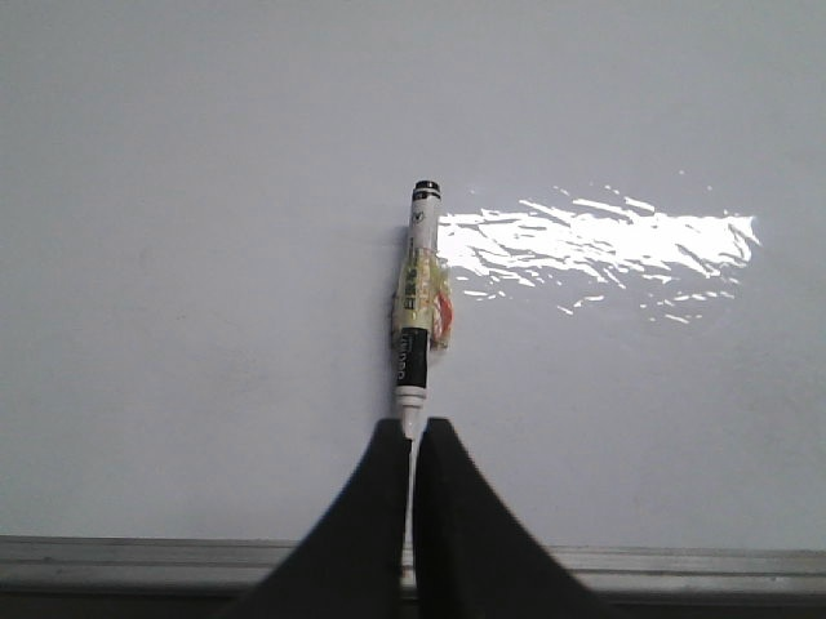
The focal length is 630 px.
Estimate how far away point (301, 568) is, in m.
0.07
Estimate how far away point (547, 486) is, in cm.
29.7
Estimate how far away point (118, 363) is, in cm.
30.8
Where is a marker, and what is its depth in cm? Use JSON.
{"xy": [417, 290], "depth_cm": 30.6}
